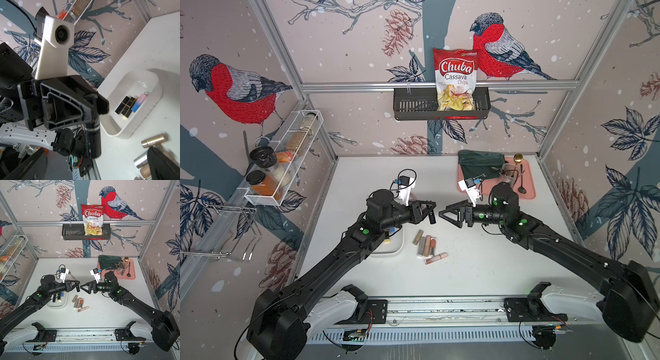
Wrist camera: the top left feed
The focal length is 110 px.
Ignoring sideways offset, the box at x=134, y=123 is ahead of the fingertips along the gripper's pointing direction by 0.192 metres.
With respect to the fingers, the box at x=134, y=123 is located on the right.
